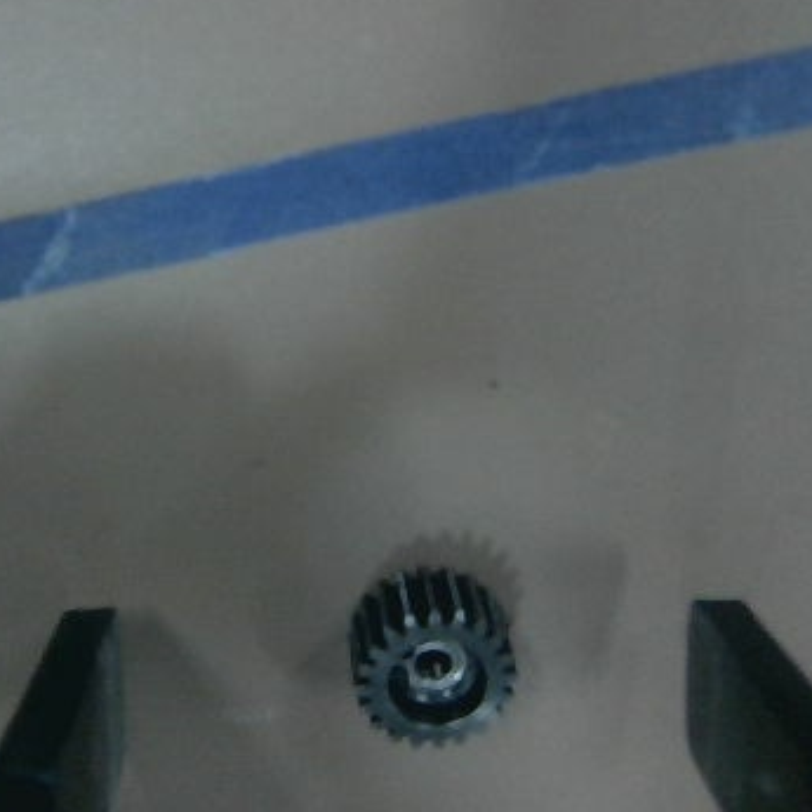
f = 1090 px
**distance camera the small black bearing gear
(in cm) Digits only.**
14.8

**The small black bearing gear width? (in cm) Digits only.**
2.1

